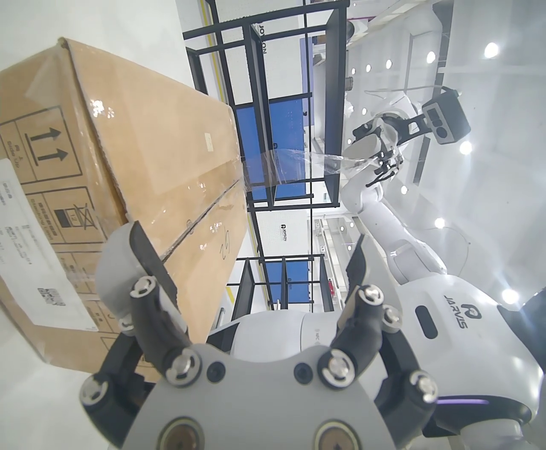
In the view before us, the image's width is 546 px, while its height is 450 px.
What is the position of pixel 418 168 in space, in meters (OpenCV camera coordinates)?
(3.645, -1.405, 4.579)

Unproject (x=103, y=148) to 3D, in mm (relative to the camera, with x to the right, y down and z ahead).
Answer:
(-77, -39, 96)

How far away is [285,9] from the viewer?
2.082 ft

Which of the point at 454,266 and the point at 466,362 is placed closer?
the point at 466,362

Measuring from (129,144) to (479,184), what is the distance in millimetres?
5401

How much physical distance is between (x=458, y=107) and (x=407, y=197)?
579.2 cm

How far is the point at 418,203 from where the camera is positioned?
4700mm

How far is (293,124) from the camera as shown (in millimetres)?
2759

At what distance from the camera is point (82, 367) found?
0.571ft

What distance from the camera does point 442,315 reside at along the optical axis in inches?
14.20

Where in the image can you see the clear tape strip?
(294,166)

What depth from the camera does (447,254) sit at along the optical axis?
4.140 meters

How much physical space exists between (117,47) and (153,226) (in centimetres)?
36.4

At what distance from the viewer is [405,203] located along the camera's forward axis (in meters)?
5.005

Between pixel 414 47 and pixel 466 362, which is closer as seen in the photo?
pixel 466 362

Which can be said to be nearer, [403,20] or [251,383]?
[251,383]

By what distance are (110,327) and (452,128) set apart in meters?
0.444

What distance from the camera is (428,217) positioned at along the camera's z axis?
4.505 meters
